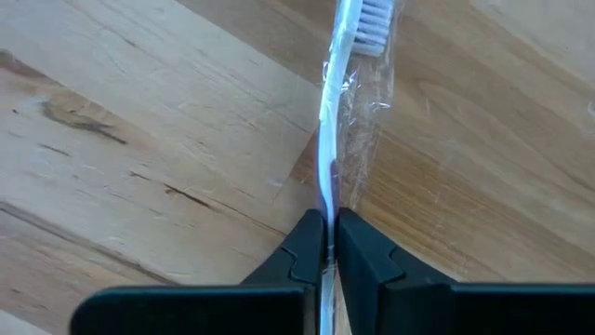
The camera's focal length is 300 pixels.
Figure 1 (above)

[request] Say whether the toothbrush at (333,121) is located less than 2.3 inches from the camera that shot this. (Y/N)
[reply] N
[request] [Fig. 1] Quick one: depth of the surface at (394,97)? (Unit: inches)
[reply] 3.9
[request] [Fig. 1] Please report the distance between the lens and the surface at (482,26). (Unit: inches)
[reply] 3.7
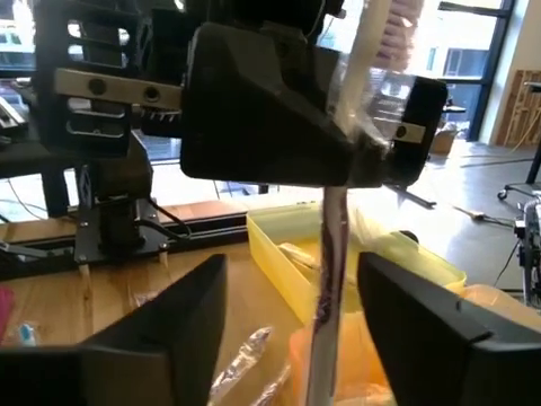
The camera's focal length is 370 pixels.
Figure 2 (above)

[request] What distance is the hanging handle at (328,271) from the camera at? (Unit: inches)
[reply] 4.4
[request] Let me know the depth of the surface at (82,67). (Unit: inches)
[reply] 5.5
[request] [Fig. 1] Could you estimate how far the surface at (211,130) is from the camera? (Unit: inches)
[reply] 3.9
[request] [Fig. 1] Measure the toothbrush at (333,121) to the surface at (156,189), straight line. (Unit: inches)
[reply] 2.5
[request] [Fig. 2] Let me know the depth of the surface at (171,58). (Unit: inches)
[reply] 5.9
